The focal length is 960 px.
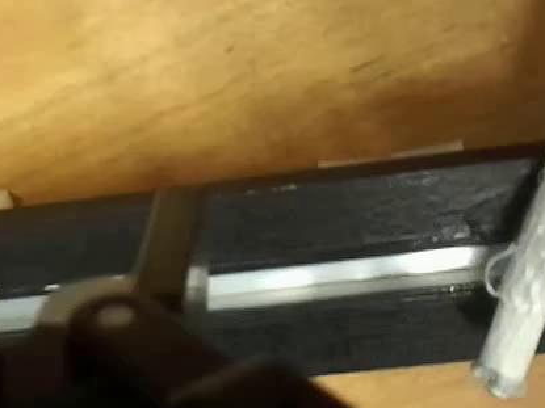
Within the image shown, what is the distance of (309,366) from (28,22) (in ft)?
0.509

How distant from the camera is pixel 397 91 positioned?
0.339m

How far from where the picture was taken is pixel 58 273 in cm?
31.4

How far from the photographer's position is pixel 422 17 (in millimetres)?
328

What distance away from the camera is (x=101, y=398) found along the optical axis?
0.364 feet

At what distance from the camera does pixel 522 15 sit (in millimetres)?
324

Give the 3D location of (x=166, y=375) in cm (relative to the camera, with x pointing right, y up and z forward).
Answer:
(-1.1, -1.8, 10.5)

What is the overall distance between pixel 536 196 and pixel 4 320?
175 mm

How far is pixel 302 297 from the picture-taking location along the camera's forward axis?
0.311 meters

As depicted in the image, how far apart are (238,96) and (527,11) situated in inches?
4.15

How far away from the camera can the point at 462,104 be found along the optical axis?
1.113 ft

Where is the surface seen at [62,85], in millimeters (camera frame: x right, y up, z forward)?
(-76, 43, 349)

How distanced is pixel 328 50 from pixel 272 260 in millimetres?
80

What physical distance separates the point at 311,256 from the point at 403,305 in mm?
33

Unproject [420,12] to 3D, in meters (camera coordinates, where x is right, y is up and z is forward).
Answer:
(0.051, 0.066, 0.327)

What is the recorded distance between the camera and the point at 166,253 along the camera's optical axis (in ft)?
0.455

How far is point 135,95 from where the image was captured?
0.349 m
